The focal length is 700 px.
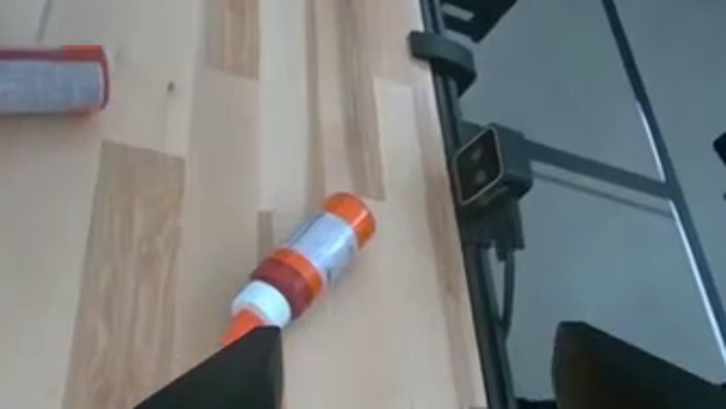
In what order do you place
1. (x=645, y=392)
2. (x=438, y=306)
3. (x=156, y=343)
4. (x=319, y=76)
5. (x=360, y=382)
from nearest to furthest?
(x=645, y=392) → (x=156, y=343) → (x=360, y=382) → (x=438, y=306) → (x=319, y=76)

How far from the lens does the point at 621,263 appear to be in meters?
1.971

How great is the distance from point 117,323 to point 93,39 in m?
0.183

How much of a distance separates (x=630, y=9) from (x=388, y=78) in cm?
268.4

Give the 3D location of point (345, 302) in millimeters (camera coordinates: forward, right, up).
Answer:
(402, -10, -57)

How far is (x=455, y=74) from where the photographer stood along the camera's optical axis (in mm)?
569

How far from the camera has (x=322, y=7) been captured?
1.762 feet

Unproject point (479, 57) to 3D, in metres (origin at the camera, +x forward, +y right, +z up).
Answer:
(2.203, 0.364, 0.459)

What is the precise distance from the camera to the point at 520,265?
5.850 feet

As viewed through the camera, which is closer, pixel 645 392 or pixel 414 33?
pixel 645 392

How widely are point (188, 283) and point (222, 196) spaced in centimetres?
6.1

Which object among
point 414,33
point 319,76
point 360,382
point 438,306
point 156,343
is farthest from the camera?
point 414,33

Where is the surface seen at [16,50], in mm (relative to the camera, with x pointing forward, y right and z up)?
(352, -174, 77)

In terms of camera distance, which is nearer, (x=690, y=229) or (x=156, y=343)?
(x=156, y=343)

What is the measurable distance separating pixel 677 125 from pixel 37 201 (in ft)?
8.458

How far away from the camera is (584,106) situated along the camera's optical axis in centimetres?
233.2

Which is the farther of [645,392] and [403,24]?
[403,24]

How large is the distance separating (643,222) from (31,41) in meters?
2.029

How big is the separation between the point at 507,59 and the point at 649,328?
948 mm

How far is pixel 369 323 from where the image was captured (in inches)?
15.82

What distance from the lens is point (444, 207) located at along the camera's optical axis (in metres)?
0.482

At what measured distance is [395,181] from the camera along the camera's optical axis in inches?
18.62

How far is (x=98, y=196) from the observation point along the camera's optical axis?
14.42 inches
